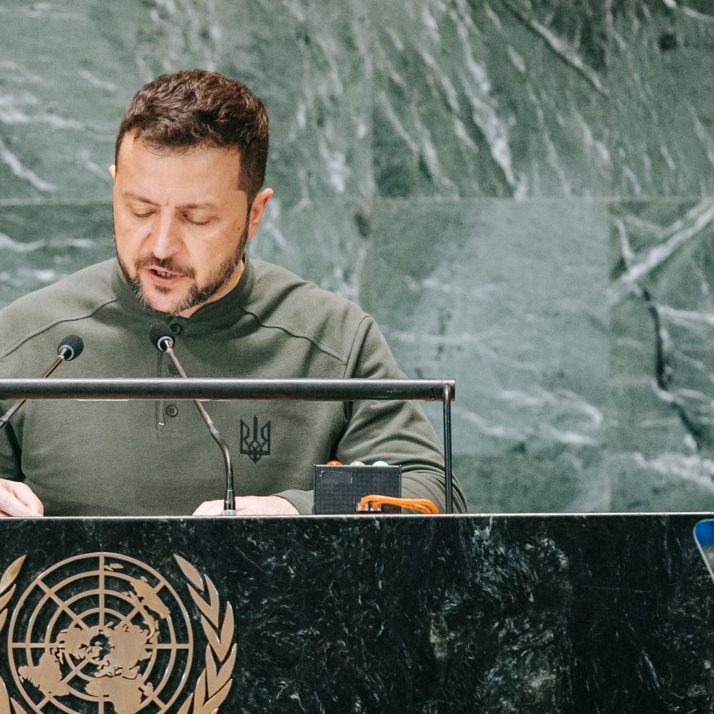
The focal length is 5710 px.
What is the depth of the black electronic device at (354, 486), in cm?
553.0
